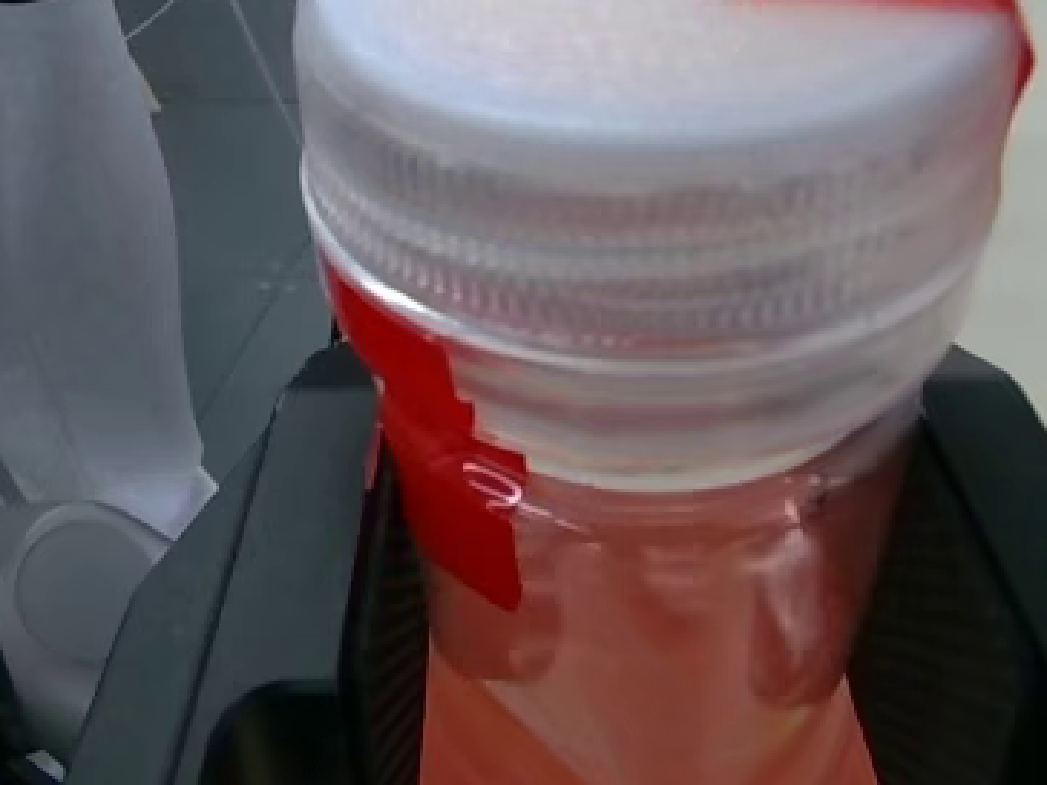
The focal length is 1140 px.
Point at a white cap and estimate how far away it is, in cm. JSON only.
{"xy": [519, 202], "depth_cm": 5.3}
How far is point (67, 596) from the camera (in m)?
0.41
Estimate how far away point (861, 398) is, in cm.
6.2
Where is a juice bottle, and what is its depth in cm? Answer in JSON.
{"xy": [711, 375], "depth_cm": 5.6}
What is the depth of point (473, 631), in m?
0.07
